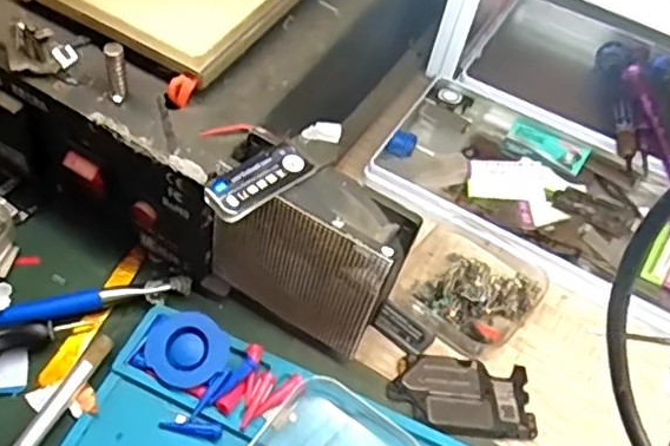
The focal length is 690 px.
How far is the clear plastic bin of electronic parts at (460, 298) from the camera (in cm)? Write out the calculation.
Edge pixels: (410, 250), (523, 325)
Actual size ≈ 6.7 cm
Apparent size = √((523 − 410)² + (325 − 250)²) = 136 px
Distance from the camera = focal length × actual size / apparent size = 690 × 6.7 / 136 = 34.0 cm
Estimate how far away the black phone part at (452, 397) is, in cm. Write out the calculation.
Edge pixels: (386, 396), (533, 414)
Actual size ≈ 6.7 cm
Apparent size = √((533 − 386)² + (414 − 396)²) = 148 px
Distance from the camera = focal length × actual size / apparent size = 690 × 6.7 / 148 = 31.2 cm
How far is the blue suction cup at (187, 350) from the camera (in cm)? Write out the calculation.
Edge pixels: (143, 350), (230, 350)
Actual size ≈ 3.9 cm
Apparent size = 230 − 143 = 87 px
Distance from the camera = focal length × actual size / apparent size = 690 × 3.9 / 87 = 30.9 cm
